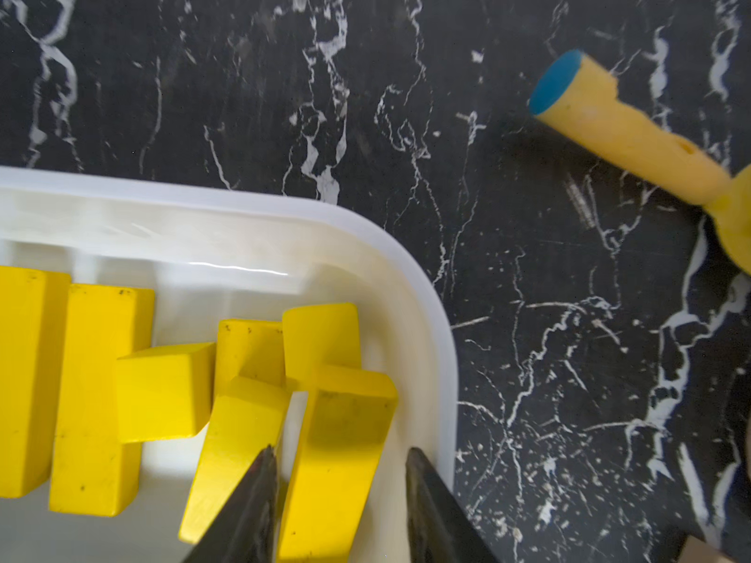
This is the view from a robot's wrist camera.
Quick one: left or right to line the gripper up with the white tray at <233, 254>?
Left.
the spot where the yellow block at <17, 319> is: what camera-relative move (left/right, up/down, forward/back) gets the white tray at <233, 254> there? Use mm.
Left 87 mm; down 26 mm; back 12 mm.
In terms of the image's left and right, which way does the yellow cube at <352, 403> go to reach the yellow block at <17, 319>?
Left.
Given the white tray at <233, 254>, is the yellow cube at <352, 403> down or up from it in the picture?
Down.
